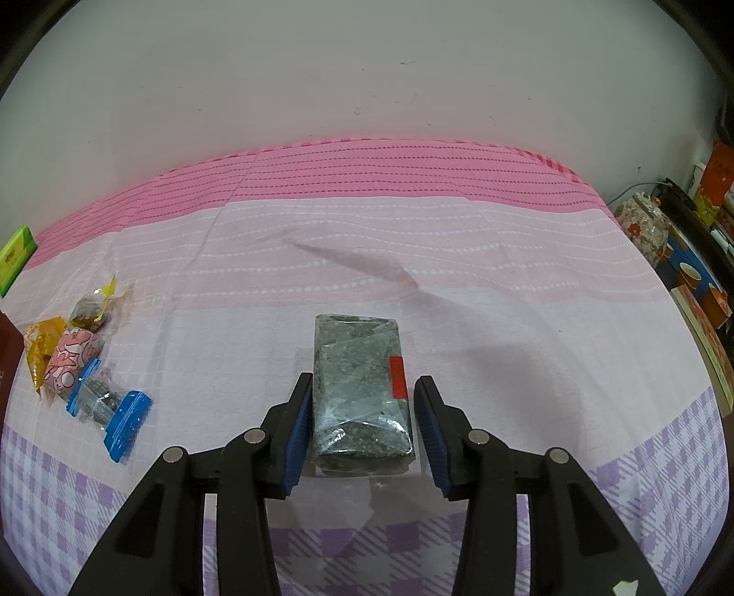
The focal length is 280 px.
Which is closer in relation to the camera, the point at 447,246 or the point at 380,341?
the point at 380,341

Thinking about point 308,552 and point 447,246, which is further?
point 447,246

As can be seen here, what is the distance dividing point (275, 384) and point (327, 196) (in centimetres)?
17.8

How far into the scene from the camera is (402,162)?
0.289 meters

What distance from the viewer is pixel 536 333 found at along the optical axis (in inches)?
5.80

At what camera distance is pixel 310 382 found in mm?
108

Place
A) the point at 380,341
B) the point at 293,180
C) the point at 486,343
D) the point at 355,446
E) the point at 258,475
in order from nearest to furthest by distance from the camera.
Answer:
the point at 258,475
the point at 355,446
the point at 380,341
the point at 486,343
the point at 293,180

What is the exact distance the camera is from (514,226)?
0.224 meters

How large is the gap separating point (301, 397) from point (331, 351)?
0.076ft

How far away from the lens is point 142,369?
126mm

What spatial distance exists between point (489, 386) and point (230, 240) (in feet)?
0.663

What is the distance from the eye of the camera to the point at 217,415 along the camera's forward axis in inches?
4.62

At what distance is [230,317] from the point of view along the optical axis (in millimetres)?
153

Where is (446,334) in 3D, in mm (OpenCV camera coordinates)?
(44, 12, 147)

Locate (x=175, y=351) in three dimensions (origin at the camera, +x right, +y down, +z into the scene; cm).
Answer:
(-10.9, 2.3, 13.6)

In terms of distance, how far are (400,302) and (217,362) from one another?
0.107m

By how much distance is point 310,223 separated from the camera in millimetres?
210

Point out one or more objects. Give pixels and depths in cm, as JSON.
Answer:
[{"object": "grey packet", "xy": [360, 390], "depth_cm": 10.1}]
